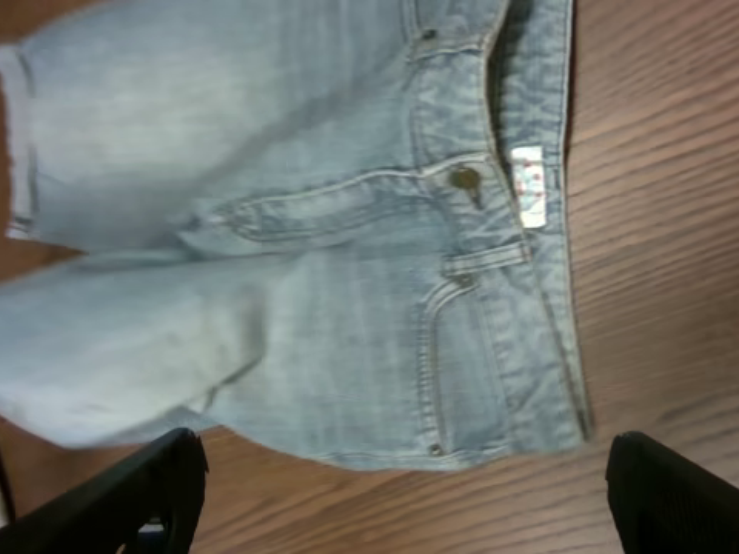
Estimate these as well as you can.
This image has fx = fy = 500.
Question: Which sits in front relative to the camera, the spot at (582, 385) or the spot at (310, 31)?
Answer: The nearer one is the spot at (582, 385).

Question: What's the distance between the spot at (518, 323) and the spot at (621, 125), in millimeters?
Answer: About 130mm.

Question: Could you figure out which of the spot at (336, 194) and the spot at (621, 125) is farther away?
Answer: The spot at (336, 194) is the farther one.

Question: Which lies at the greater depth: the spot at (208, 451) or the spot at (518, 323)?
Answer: I think the spot at (208, 451).

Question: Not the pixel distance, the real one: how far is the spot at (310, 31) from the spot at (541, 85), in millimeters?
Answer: My estimate is 174mm.

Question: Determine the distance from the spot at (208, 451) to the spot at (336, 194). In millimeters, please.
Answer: About 257mm.

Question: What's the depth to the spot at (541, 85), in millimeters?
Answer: Close to 290mm.

